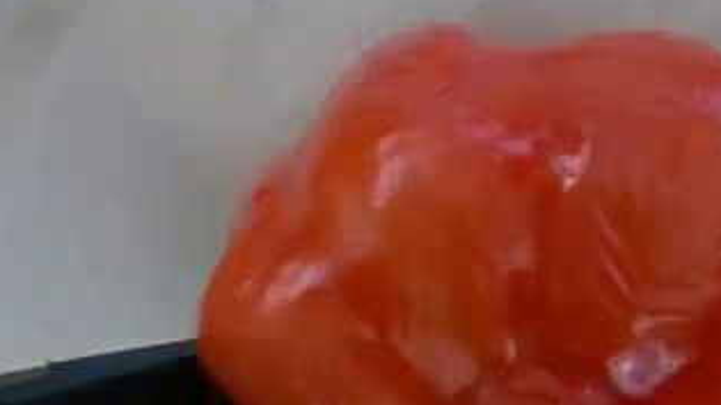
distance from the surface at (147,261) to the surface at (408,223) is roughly 2.6 inches
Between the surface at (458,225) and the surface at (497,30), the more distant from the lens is the surface at (497,30).
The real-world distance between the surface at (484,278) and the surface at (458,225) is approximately 0.2 inches.
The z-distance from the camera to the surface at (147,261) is 4.9 inches.
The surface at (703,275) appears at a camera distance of 2.6 inches.
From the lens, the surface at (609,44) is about 3.0 inches away.
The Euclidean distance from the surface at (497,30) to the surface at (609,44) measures 1.4 inches.
